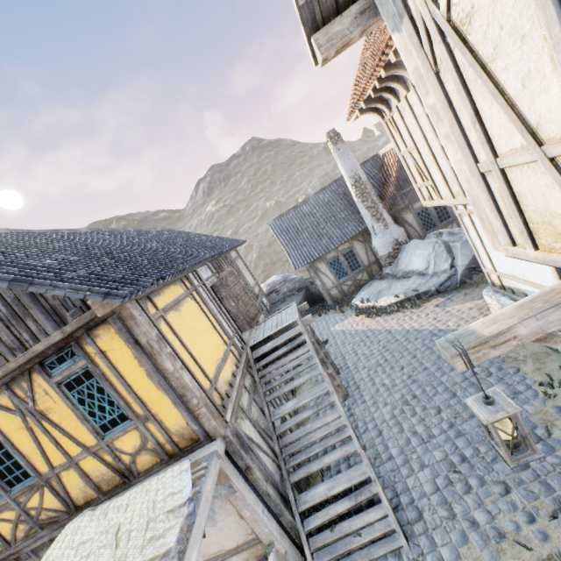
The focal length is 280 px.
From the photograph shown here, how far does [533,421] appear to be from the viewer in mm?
5289

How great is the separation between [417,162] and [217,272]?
6987 millimetres

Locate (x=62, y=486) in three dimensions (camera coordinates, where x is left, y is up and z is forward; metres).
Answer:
(4.05, -3.82, 5.22)

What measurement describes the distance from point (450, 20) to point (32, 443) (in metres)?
8.14

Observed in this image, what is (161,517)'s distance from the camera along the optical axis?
3.82 metres

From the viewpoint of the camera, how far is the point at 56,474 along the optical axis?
518cm

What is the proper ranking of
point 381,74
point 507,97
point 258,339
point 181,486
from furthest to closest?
1. point 258,339
2. point 381,74
3. point 181,486
4. point 507,97

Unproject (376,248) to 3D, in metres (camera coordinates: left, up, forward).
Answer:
(-5.00, 1.67, 14.61)

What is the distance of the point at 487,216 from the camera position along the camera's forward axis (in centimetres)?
308

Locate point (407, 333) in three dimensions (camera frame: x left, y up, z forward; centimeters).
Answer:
(-451, -189, 998)

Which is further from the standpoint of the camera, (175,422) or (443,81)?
(175,422)

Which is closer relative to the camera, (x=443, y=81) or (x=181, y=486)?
(x=443, y=81)

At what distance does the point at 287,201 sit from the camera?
73625mm

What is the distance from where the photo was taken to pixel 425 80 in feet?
9.20

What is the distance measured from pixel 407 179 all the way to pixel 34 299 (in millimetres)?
15144

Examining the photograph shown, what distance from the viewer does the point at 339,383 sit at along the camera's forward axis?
862 centimetres

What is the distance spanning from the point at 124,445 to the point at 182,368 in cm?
178

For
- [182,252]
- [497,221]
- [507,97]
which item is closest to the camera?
[507,97]

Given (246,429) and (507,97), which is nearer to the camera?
(507,97)

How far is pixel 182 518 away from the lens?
3621 millimetres

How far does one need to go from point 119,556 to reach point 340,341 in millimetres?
9806

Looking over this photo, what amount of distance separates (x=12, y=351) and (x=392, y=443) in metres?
7.63

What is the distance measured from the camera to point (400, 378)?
27.0ft
